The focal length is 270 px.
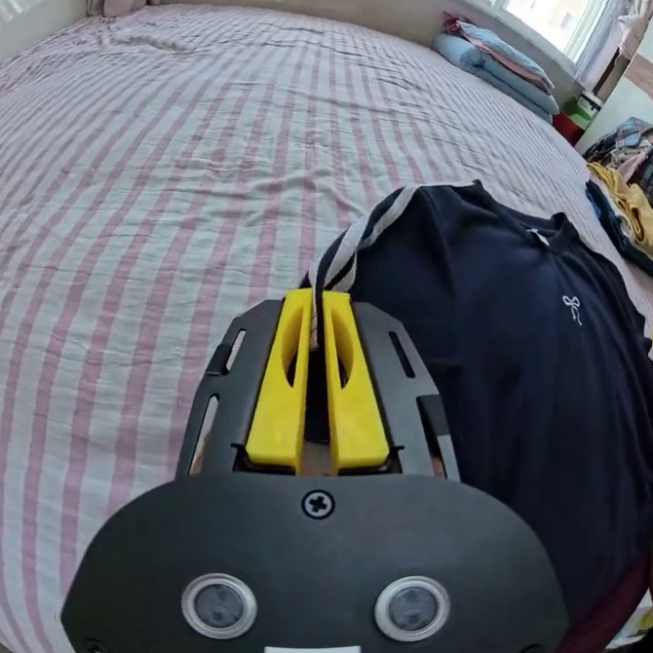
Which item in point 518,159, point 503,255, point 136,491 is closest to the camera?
point 136,491

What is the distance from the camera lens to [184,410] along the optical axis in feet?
0.458

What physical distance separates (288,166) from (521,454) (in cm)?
32.3

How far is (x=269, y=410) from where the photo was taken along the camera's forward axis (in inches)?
2.91

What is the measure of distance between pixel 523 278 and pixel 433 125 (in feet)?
0.985

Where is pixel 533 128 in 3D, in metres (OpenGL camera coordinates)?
(0.674, 0.595, -0.576)

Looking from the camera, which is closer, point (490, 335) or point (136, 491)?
point (136, 491)

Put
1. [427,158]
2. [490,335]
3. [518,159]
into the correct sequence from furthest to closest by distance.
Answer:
[518,159] → [427,158] → [490,335]

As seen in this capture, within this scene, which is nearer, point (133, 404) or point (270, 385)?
point (270, 385)

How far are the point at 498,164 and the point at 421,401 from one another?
1.557 ft

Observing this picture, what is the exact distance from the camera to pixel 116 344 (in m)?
0.138

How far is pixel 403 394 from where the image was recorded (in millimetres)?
79

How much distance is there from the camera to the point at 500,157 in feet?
1.218

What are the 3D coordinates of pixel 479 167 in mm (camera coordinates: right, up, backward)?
(230, 226, -327)

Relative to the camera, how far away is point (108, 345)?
13.6 centimetres

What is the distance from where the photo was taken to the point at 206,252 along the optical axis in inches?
6.99

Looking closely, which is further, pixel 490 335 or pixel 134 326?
pixel 490 335

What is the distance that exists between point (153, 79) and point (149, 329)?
42.4cm

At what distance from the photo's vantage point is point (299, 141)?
25.8 cm

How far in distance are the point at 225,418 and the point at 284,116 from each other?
349 mm

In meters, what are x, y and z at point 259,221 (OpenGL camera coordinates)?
(-0.053, 0.082, -0.203)

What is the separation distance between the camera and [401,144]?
302mm
